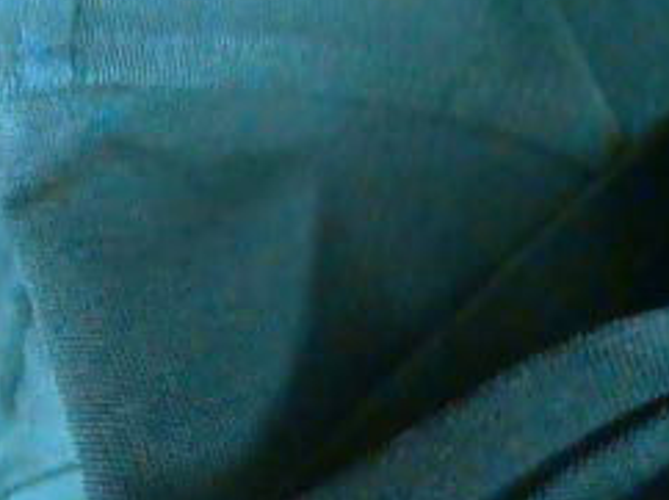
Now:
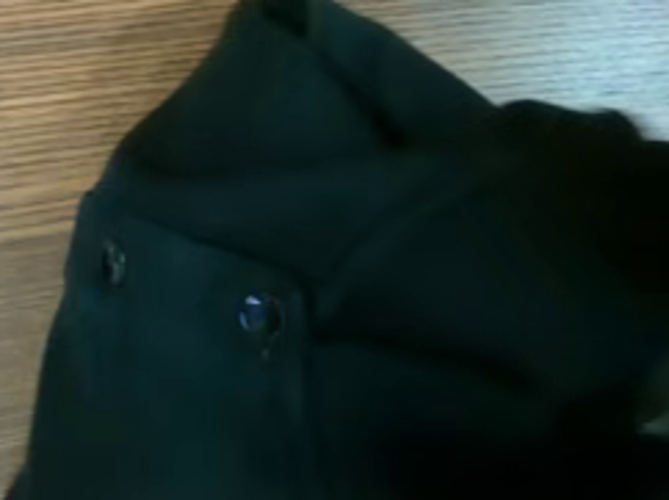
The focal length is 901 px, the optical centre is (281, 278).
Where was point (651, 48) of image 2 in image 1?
out of view
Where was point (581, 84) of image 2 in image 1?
out of view
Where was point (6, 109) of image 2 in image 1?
out of view
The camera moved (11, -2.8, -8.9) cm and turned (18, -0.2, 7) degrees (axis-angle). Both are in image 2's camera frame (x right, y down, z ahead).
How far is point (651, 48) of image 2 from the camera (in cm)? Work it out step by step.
In image 1: out of view, so can't triangulate
Depth ≈ 31.1 cm
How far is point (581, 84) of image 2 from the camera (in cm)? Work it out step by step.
In image 1: out of view, so can't triangulate
Depth ≈ 30.6 cm
